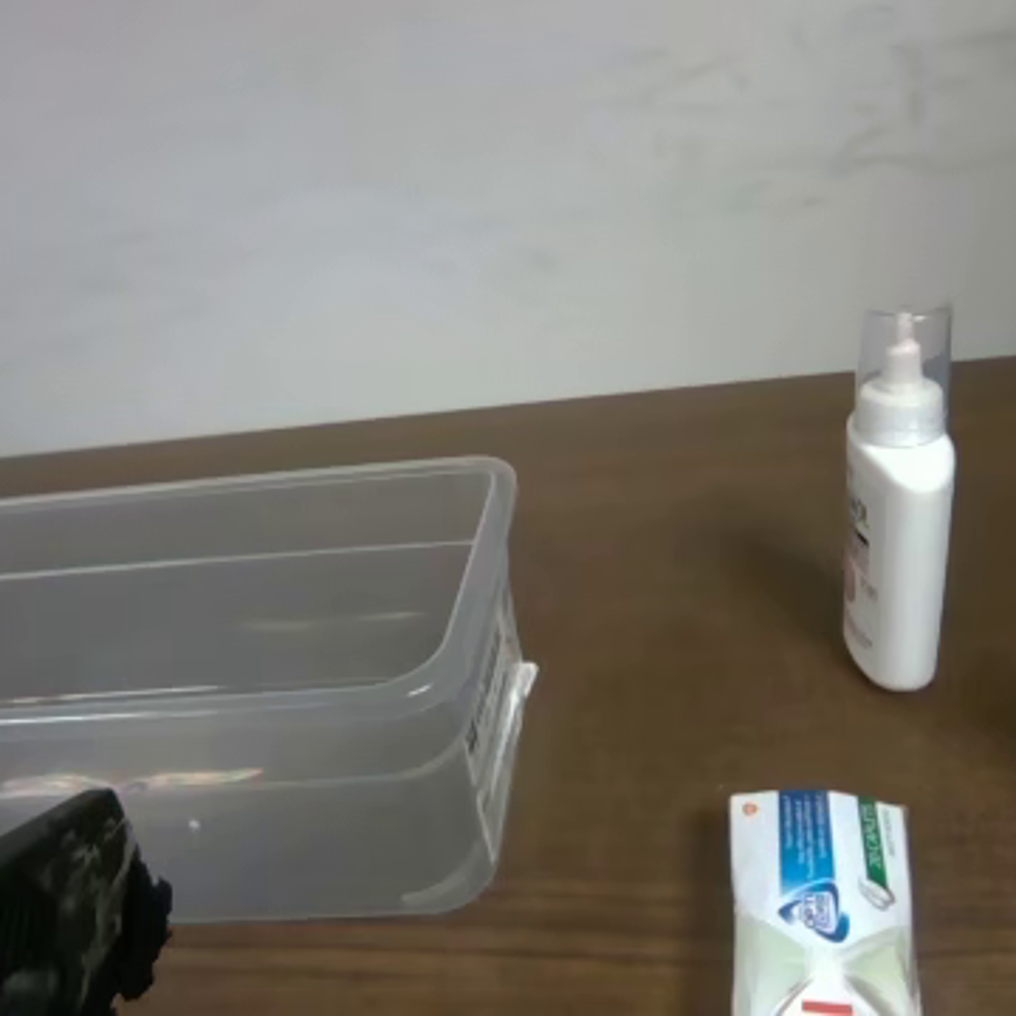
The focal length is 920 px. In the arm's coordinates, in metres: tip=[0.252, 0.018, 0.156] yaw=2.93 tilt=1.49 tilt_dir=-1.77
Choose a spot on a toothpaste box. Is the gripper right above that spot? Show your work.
Toothpaste box: pixel (819, 859)
Spot straight below the gripper: below the image
Offset right in the image ≈ 0.048 m
Offset up in the image ≈ 0.103 m
Image right, in the arm's axes = (cos(yaw), sin(yaw)) = (cos(2.93), sin(2.93)) = (-0.978, 0.210)
Image up, in the arm's axes = (-sin(yaw), cos(yaw)) = (-0.210, -0.978)
Move = offset right × image right + offset up × image up = 0.048 × (-0.978, 0.210) + 0.103 × (-0.210, -0.978) = (-0.069, -0.091) m
New position = tip + move = (0.252, 0.018) + (-0.069, -0.091) = (0.183, -0.073) m
Distance to move = √((-0.069)² + (-0.091)²) = 0.114 m
Lined up (within 0.02 m)? 0.114 ≥ 0.02, so no
